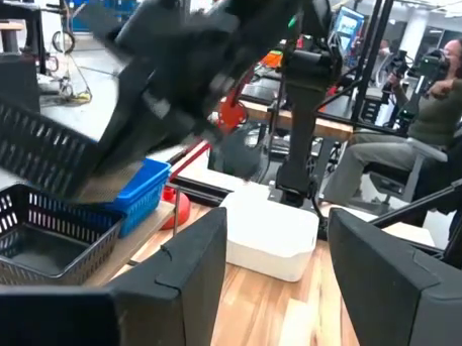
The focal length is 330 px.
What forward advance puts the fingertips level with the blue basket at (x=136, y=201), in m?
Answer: approx. 0.278 m
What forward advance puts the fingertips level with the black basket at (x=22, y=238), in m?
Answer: approx. 0.243 m
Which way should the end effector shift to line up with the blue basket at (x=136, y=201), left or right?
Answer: left
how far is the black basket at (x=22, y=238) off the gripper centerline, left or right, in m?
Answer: left: 0.290 m
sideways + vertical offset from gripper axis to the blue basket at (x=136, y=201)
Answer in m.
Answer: left: 0.158 m, then down: 0.127 m
